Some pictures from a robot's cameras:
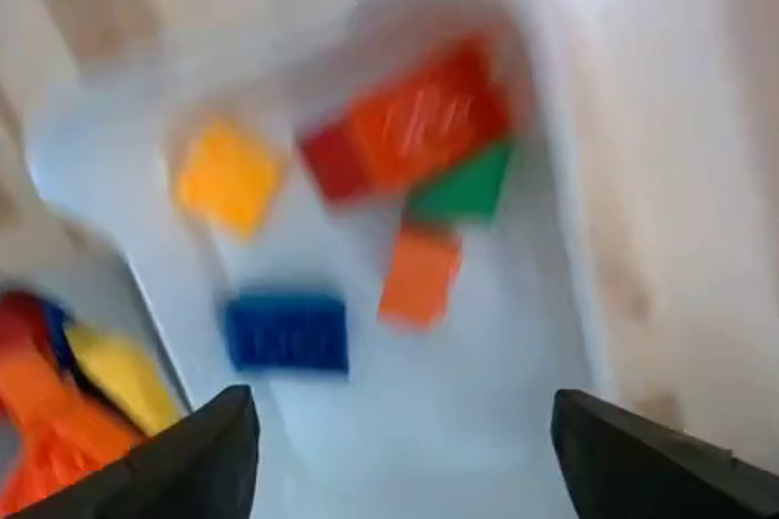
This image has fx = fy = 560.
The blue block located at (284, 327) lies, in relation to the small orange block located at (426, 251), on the left side of it in the image.
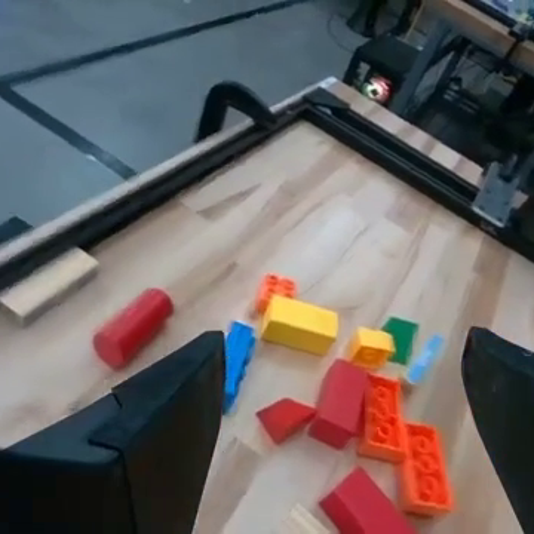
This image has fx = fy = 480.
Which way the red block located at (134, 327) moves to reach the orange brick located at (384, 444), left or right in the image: right.
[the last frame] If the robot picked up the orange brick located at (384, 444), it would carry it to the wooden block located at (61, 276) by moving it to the left in the frame.
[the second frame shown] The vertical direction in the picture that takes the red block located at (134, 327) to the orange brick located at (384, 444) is down.
